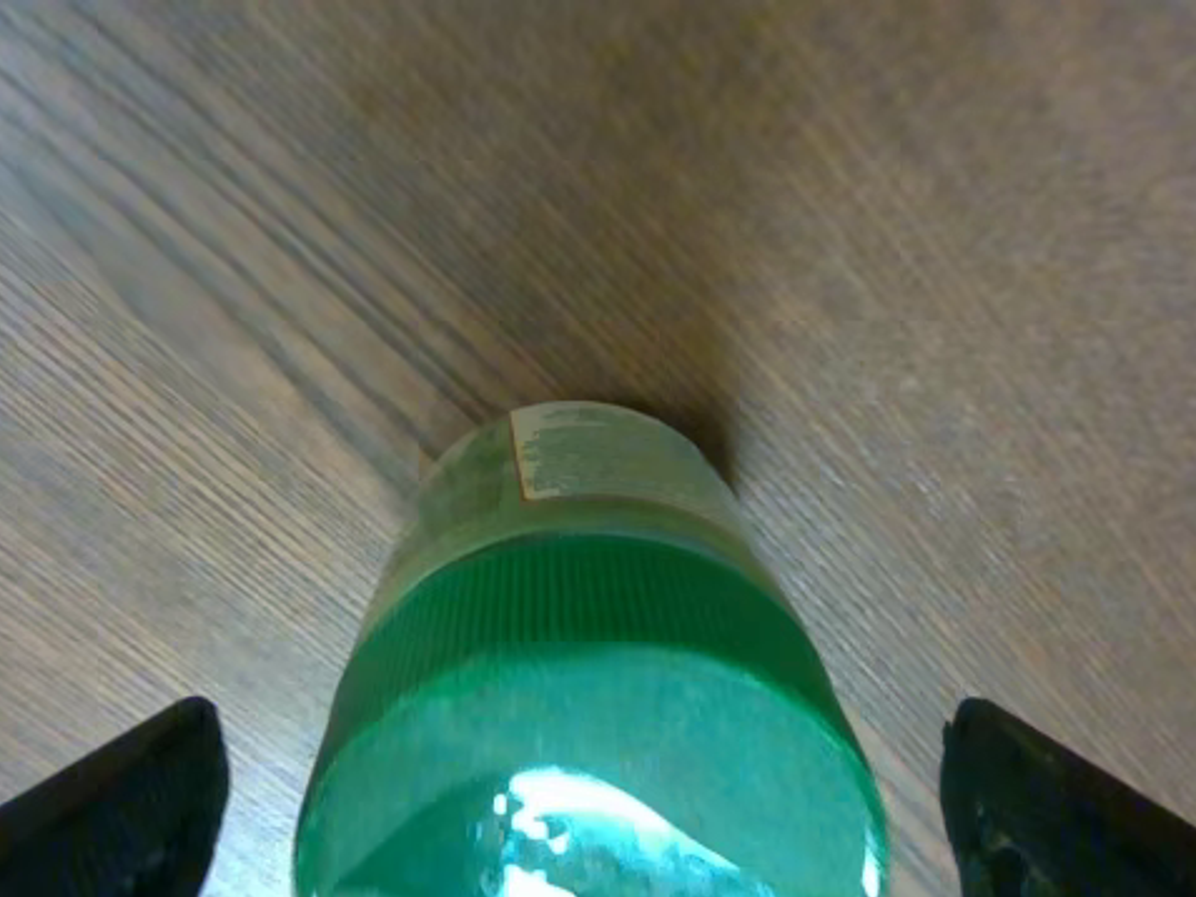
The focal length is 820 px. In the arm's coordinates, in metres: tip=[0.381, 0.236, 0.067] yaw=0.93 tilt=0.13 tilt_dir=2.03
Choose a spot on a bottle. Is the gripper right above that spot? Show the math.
Bottle: pixel (592, 747)
Spot straight below the gripper: (570, 747)
Error right in the picture ≈ 0.001 m
Error up in the picture ≈ 0.011 m
Picture right, in the arm's axes = (cos(yaw), sin(yaw)) = (cos(0.93), sin(0.93)) = (0.598, 0.802)
Picture up, in the arm's axes = (-sin(yaw), cos(yaw)) = (-0.802, 0.598)
Move = error right * picture right + error up * picture up = 0.001 * (0.598, 0.802) + 0.011 * (-0.802, 0.598) = (-0.008, 0.007) m
New position = tip + move = (0.381, 0.236) + (-0.008, 0.007) = (0.373, 0.243) m
Length of the move = sqrt((-0.008)^2 + 0.007^2) = 0.011 m
Lined up (within 0.02 m)? 0.011 < 0.02, so yes
